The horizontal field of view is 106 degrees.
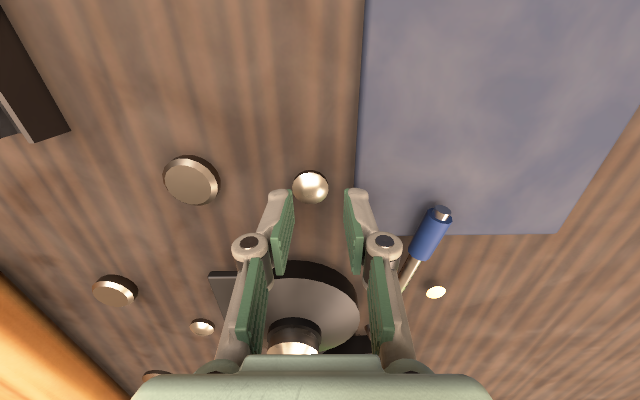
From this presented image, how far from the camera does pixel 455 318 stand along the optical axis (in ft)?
0.799

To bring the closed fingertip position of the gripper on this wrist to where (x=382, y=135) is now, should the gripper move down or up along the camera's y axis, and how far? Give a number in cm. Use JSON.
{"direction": "up", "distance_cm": 4.8}

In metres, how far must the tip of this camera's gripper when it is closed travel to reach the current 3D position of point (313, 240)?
0.057

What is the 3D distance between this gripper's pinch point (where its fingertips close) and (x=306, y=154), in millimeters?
43

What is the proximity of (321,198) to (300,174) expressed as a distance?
0.021 meters

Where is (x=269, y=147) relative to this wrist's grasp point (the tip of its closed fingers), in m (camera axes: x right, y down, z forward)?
(-0.030, -0.044, 0.014)

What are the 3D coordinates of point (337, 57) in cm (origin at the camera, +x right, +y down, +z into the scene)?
(0.9, -7.3, 12.4)

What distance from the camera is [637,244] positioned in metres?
0.190

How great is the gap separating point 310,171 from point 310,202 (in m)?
0.021

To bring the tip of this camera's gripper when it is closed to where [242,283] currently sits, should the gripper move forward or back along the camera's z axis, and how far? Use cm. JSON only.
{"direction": "back", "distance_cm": 5.0}

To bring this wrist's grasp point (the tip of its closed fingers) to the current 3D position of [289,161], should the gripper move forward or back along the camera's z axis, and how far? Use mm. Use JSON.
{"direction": "forward", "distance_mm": 18}

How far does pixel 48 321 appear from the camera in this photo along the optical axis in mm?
237

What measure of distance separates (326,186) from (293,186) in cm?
2.1

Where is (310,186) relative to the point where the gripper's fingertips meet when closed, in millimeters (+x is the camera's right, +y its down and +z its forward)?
(-5, -20, 18)

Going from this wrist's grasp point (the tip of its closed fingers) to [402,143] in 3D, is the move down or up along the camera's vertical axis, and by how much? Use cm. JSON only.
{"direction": "up", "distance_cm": 4.4}

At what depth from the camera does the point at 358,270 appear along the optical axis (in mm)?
115

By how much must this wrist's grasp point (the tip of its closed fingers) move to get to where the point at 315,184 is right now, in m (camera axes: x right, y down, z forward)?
(-0.002, -0.021, 0.018)

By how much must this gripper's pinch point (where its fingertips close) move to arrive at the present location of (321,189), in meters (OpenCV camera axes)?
(0.002, -0.018, 0.020)

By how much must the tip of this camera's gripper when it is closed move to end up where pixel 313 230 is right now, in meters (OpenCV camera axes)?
(-0.004, 0.012, 0.048)

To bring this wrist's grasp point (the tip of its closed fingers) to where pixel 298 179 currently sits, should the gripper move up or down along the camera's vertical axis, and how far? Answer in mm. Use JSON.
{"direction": "up", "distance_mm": 24}
